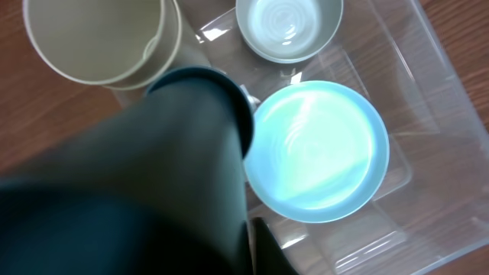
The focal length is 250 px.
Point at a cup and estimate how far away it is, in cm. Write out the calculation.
Location: (287, 27)
Opposite edges: (241, 31), (335, 31)
Span in the image = 335 − 241 = 94 px
True span ≈ 11.1 cm
Depth = focal length × true span ÷ span in the image = 250 × 11.1 ÷ 94 = 29.5 cm
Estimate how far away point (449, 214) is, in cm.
36.1
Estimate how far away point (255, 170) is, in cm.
34.4
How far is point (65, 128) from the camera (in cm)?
37.4
